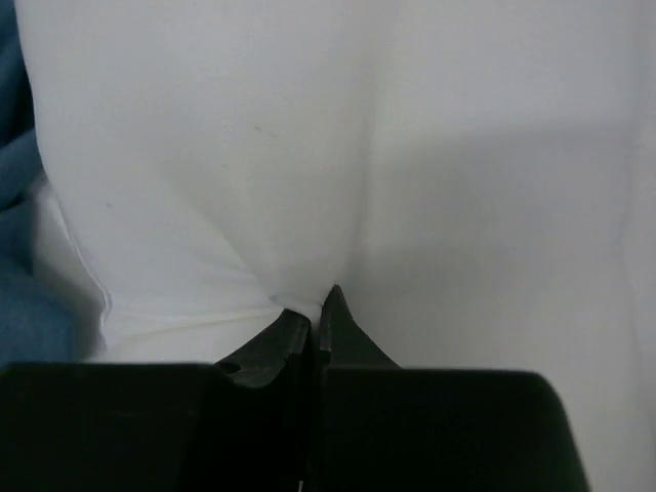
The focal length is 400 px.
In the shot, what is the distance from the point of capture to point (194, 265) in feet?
0.64

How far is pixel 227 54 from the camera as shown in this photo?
19.5 cm

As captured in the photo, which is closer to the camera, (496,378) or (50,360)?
(496,378)

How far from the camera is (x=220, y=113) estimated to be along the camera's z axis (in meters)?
0.20

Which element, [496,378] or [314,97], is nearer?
[496,378]

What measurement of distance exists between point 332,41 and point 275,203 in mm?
88

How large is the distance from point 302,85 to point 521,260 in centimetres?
15.8

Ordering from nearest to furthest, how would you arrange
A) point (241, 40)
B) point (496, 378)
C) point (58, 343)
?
1. point (496, 378)
2. point (241, 40)
3. point (58, 343)

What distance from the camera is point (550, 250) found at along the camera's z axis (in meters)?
0.24

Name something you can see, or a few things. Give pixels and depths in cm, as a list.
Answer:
- pillow (460,154): 22.3 cm

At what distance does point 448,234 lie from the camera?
229 millimetres

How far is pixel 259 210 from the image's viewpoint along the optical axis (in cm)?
20.1

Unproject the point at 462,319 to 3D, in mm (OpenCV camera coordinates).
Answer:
(74, 45, 237)

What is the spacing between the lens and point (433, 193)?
0.23 metres

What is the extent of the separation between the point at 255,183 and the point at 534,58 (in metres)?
0.17

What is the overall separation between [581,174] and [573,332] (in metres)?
0.10

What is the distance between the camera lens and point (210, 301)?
0.20 metres

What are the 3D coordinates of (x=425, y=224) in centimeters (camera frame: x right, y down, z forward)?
(5.0, -1.0, 22.8)
